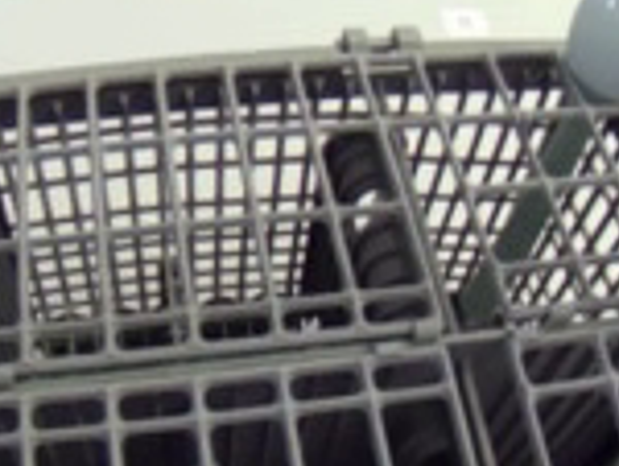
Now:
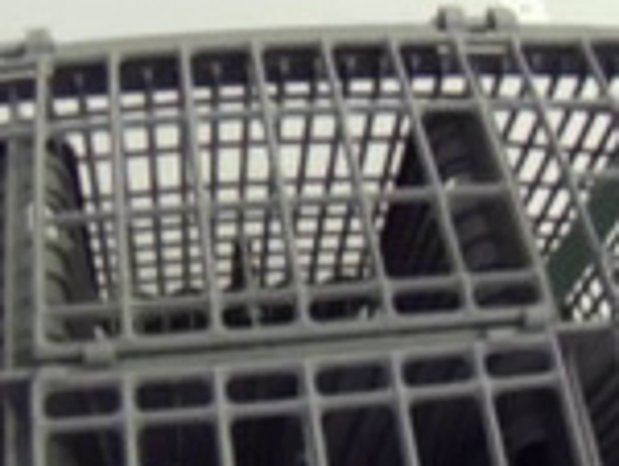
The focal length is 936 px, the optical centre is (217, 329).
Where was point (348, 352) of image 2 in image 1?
[238, 369]
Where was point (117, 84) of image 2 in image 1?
[27, 118]
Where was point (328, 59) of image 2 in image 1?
[230, 86]
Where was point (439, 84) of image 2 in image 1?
[345, 105]
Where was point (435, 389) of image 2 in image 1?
[323, 403]
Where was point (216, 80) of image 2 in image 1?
[125, 110]
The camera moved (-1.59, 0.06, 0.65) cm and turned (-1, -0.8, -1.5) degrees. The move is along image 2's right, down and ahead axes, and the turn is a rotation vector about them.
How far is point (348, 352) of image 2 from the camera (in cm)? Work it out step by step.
In image 1: (238, 369)
Lens distortion: small
With the camera's turn undone = (238, 369) rotated by (1, 0.8, 1.5) degrees = (250, 353)
Parallax in x = 250 - 348 = -98 px
Pixels from centre = 250 - 217 = 33 px
Depth = (focal length · move right - pixels from centre · move ahead) / parallax = (936 · (-1.59) - 33 · 0.65) / (-98) = (-1488.24 - 21.45) / (-98) = -1509.69 / (-98) = 15.4 cm
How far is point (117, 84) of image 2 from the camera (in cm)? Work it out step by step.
In image 1: (27, 118)
Lens distortion: too large to triangulate
Depth ≈ 17.8 cm
